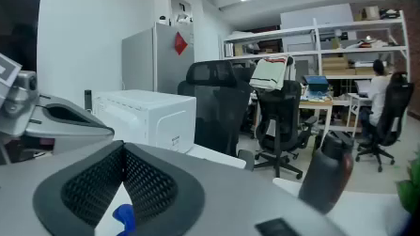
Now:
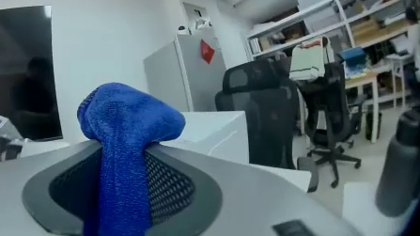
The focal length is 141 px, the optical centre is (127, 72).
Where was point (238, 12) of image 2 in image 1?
[221, 15]
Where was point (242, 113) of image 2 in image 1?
[193, 98]
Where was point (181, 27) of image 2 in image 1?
[162, 17]
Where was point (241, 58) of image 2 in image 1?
[212, 57]
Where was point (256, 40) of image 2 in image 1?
[230, 45]
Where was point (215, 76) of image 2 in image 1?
[183, 67]
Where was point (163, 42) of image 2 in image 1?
[142, 27]
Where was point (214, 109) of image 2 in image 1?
[173, 94]
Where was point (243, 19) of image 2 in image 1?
[225, 23]
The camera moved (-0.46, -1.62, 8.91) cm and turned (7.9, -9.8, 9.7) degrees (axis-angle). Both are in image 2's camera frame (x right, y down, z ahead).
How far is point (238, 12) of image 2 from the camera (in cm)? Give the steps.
In image 1: (221, 15)
Lens distortion: too large to triangulate
Estimated depth ~ 282.8 cm
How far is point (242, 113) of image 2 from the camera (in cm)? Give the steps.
In image 1: (193, 98)
Lens distortion: too large to triangulate
Estimated depth ~ 42.4 cm
